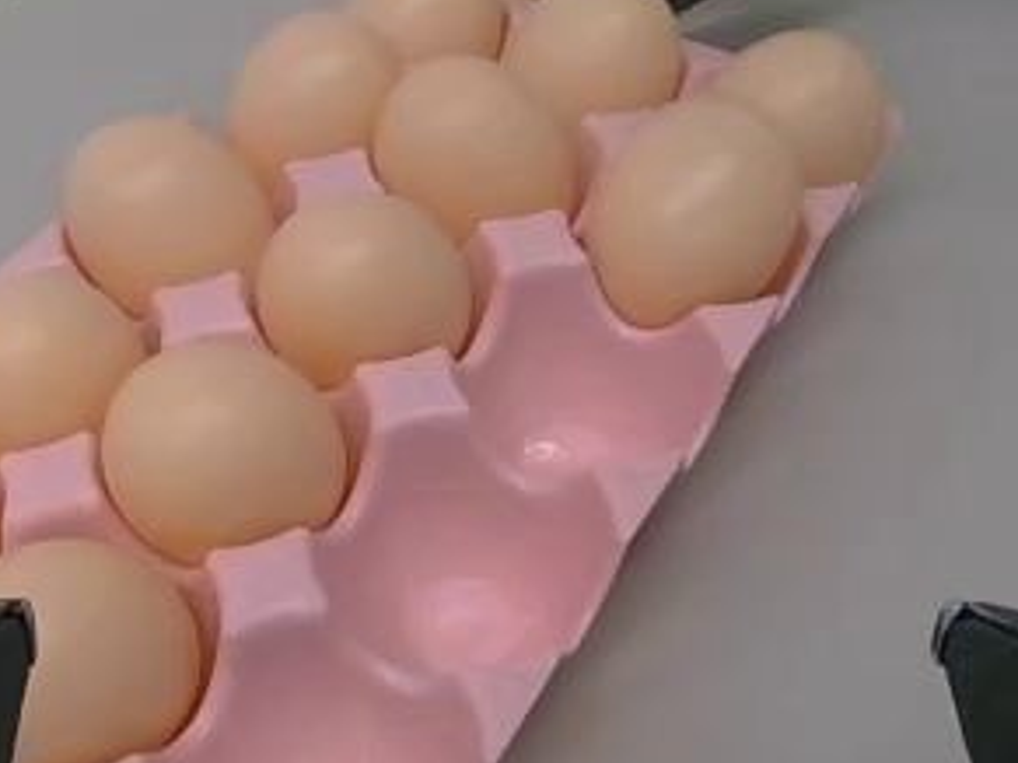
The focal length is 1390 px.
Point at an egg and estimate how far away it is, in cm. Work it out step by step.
Position in the image: (222, 449)
Edge pixels: (107, 477), (329, 413)
Apparent span = sqrt((329 - 107)^2 + (477 - 413)^2) = 231 px
Physical span ≈ 3.8 cm
Depth = focal length * physical span / apparent span = 1390 * 3.8 / 231 = 22.9 cm
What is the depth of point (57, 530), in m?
0.226
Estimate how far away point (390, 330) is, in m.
0.243
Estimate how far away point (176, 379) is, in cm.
22.4
